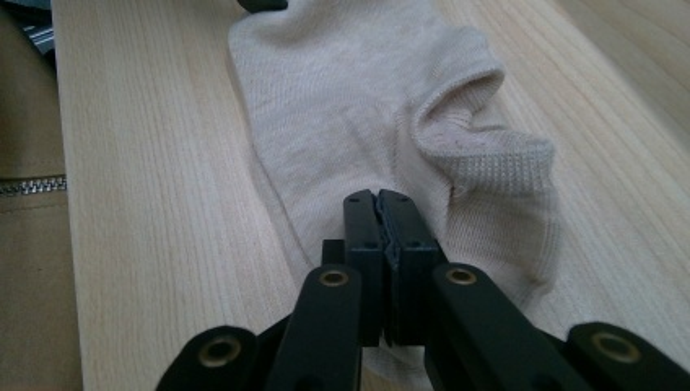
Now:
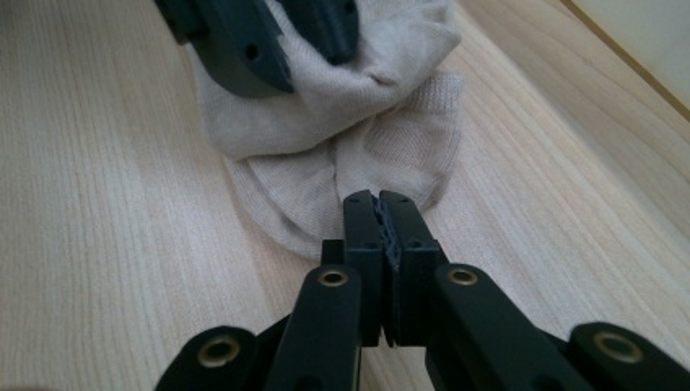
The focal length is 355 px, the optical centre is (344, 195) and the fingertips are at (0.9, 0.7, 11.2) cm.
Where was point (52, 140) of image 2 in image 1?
[137, 142]
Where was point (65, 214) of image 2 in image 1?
[151, 213]
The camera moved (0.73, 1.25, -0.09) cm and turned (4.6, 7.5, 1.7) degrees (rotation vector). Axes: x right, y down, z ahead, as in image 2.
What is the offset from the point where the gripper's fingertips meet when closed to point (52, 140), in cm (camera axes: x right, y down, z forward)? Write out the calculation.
In image 1: (137, 142)
Lens distortion: small
With the camera's turn undone = (137, 142) rotated by (-4.6, -7.5, -1.7) degrees = (70, 175)
Parallax in y = 175 - 140 = 35 px
Pixels from centre = 175 - 195 = -20 px
Depth = (focal length × move down - pixels from centre × move ahead) / parallax = (355 × 1.25 - (-20) × (-0.09)) / 35 = (443.75 - 1.8) / 35 = 441.95 / 35 = 12.6 cm
Right of the camera = (x - centre x) × depth / focal length = (52 - 344) × 12.6 / 355 = -10.4 cm
Down from the camera = (y - centre y) × depth / focal length = (140 - 195) × 12.6 / 355 = -2.0 cm
From the fingertips = (right, down, depth) - fingertips = (-10.4, -2.0, 12.6) - (0.9, 0.7, 11.2) = (-11.3, -2.7, 1.4) cm
Between the fingers? no
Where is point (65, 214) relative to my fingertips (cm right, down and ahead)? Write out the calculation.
In image 1: (151, 213)
Lens distortion: small
With the camera's turn undone = (151, 213) rotated by (-4.6, -7.5, -1.7) degrees = (85, 252)
Parallax in y = 252 - 214 = 38 px
Pixels from centre = 252 - 195 = 57 px
Depth = (focal length × move down - pixels from centre × move ahead) / parallax = (355 × 1.25 - 57 × (-0.09)) / 38 = (443.75 - (-5.13)) / 38 = 448.88 / 38 = 11.8 cm
Right of the camera = (x - centre x) × depth / focal length = (65 - 344) × 11.8 / 355 = -9.3 cm
Down from the camera = (y - centre y) × depth / focal length = (214 - 195) × 11.8 / 355 = 0.6 cm
From the fingertips = (right, down, depth) - fingertips = (-9.3, 0.6, 11.8) - (0.9, 0.7, 11.2) = (-10.2, -0.1, 0.6) cm
Between the fingers? no
